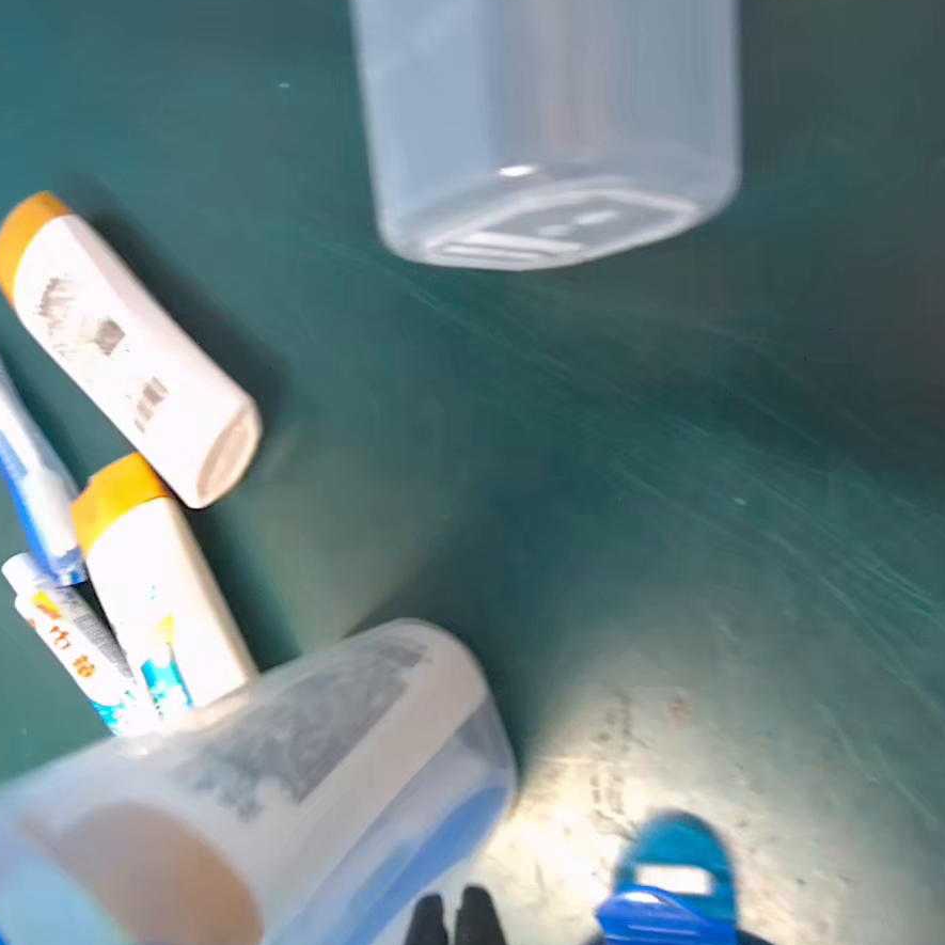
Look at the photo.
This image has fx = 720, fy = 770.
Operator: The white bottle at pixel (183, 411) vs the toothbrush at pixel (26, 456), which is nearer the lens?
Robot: Looking at the white bottle at pixel (183, 411) and the toothbrush at pixel (26, 456), what sits nearer the lens is the white bottle.
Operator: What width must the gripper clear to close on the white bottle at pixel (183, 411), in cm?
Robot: The width of the white bottle at pixel (183, 411) is 4 centimetres.
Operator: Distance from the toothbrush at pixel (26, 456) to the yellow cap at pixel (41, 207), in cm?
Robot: The distance separating the yellow cap at pixel (41, 207) and the toothbrush at pixel (26, 456) is roughly 8 centimetres.
